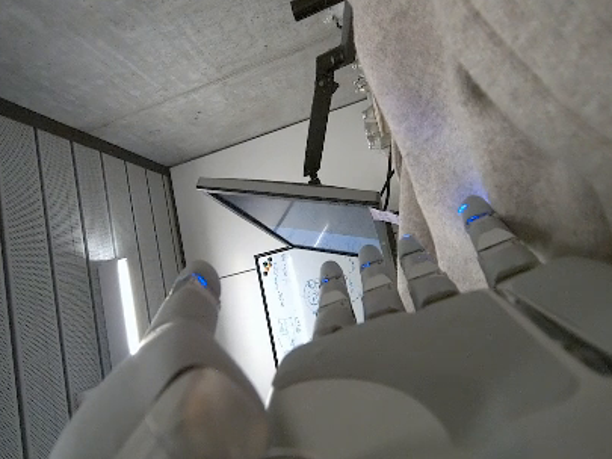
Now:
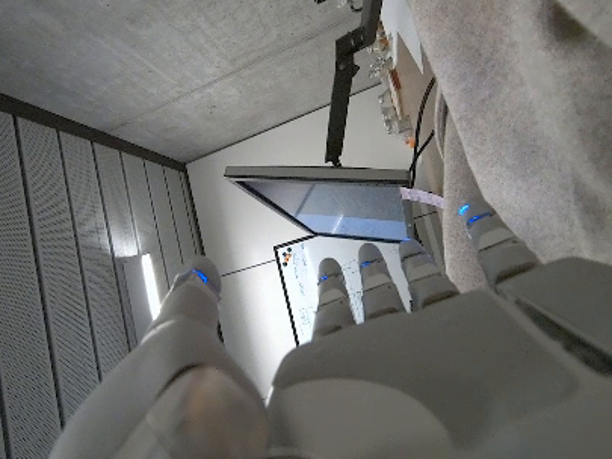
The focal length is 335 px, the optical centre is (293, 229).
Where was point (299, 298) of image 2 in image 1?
[278, 308]
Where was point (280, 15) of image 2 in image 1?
[267, 27]
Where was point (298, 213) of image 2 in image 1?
[278, 226]
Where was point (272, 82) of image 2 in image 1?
[259, 91]
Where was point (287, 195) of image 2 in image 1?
[266, 209]
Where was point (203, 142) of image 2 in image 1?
[188, 147]
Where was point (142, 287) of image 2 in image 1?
[117, 292]
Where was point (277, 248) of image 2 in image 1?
[258, 257]
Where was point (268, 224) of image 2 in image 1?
[249, 233]
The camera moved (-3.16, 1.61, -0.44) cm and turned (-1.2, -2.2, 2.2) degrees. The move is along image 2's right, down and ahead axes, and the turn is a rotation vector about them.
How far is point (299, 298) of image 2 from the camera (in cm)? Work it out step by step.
In image 1: (278, 308)
Lens distortion: small, but non-square pixels can throw off triangulation
Depth by eye ≈ 213.3 cm
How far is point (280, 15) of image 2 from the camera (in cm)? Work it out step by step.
In image 1: (267, 27)
Lens distortion: small, but non-square pixels can throw off triangulation
Depth by eye ≈ 147.8 cm
